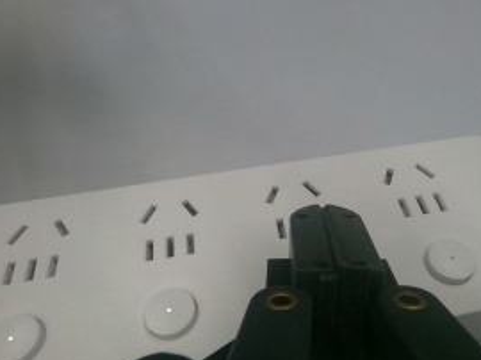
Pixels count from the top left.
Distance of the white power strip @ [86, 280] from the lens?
Roughly 117 millimeters from the viewpoint.

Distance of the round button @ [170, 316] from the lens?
Roughly 108 millimeters from the viewpoint.

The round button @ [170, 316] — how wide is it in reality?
Around 15 millimeters across.

